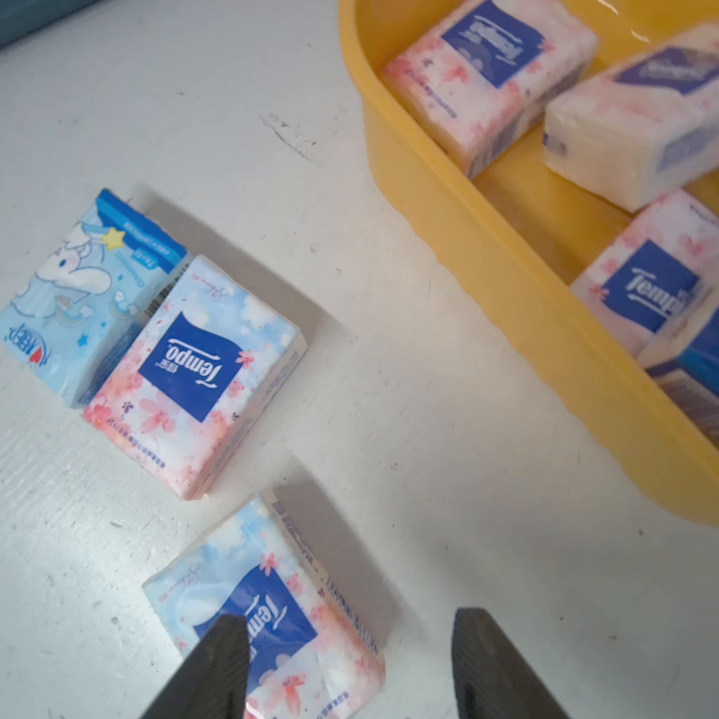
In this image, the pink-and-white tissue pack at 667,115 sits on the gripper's right.
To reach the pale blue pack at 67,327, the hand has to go left.
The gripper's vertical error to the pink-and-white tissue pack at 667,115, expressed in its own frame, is 10.1 centimetres up.
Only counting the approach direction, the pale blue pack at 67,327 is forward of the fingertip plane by 9.6 centimetres.
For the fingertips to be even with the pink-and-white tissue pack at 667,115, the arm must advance 10.1 centimetres.
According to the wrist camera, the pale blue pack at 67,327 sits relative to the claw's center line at 3.3 centimetres up.
